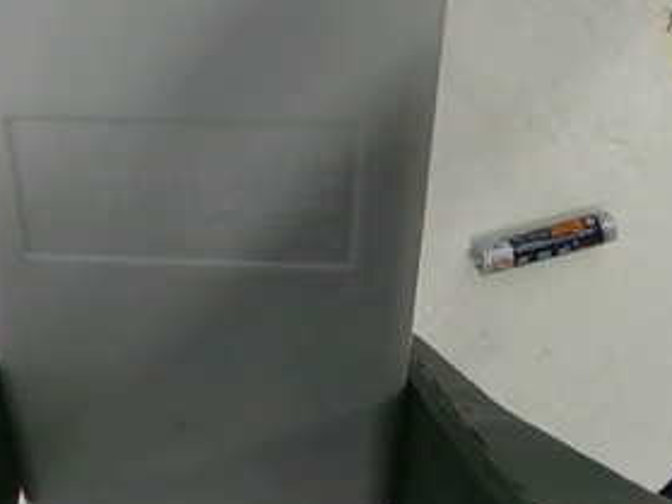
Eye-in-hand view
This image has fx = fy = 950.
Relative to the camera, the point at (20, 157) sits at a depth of 9.9 cm.
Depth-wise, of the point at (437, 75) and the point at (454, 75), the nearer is the point at (437, 75).
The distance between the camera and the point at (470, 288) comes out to 29.7 cm.
